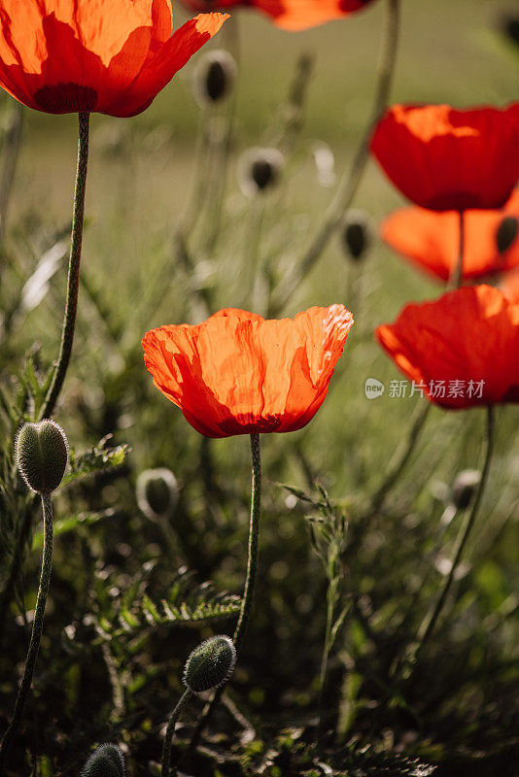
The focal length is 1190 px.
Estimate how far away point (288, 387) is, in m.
0.463
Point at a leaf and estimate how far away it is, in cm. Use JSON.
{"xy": [165, 608], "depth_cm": 49.3}
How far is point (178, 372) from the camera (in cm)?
46.4
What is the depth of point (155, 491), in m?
0.585
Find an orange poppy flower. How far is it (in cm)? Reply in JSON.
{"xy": [249, 369], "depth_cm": 46.4}
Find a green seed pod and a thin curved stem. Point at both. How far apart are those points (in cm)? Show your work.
Green seed pod: at (42, 455), depth ≈ 45.5 cm
Thin curved stem: at (248, 581), depth ≈ 46.2 cm
Offset across the image ≈ 9.3 cm
Depth offset = 46.2 - 45.5 = 0.7 cm
Distance = √(offset across the image² + depth offset²) = √(9.3² + 0.7²) = 9.3 cm
